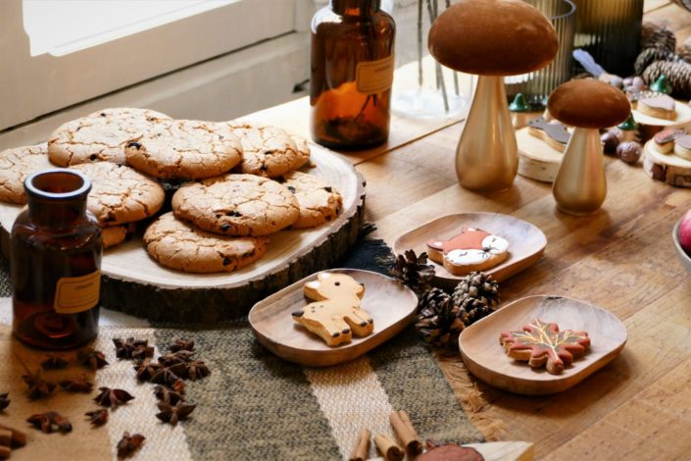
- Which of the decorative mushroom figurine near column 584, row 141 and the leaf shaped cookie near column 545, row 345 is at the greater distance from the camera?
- The decorative mushroom figurine lies farther out.
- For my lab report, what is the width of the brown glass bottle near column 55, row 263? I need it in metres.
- About 0.066 m, judging by the image.
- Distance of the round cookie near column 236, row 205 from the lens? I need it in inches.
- 51.0 in from the camera.
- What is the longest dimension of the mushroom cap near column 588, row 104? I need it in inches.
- It's 2.9 in long.
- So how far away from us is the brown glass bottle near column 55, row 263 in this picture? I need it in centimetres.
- Estimated at 116.4 cm.
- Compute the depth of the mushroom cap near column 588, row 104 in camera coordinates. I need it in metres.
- Its depth is about 1.360 m.
